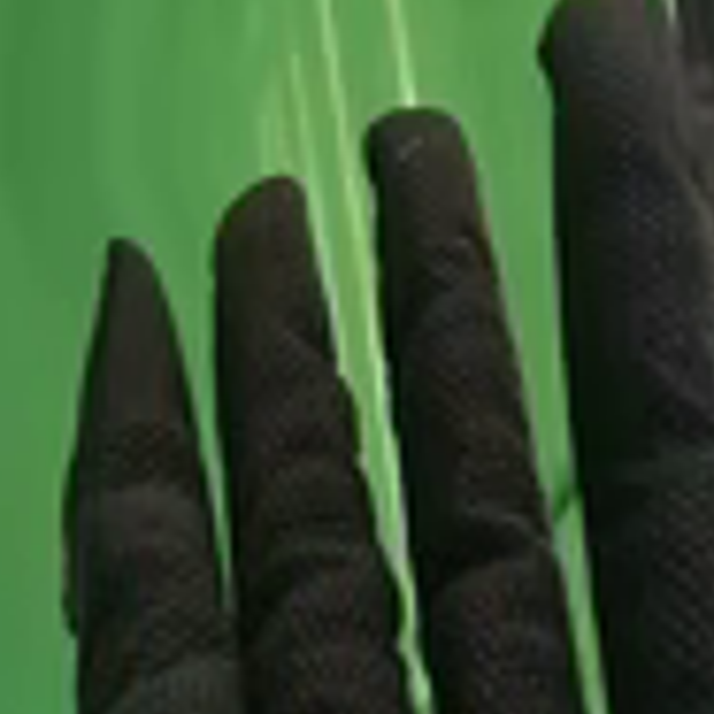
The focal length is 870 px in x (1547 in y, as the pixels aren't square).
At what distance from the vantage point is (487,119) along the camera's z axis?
1392mm

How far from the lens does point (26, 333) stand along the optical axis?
124.6cm

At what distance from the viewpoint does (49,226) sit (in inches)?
49.08

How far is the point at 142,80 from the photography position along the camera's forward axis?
4.167ft

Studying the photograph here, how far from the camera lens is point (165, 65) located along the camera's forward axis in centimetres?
127.6

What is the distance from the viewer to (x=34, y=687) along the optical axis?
1.269 meters

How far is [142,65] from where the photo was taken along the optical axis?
1.270 meters

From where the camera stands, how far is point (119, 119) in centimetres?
126.3

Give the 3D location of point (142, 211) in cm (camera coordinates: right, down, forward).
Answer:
(-30.7, -11.7, 127.4)

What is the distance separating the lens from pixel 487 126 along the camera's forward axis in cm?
139.2
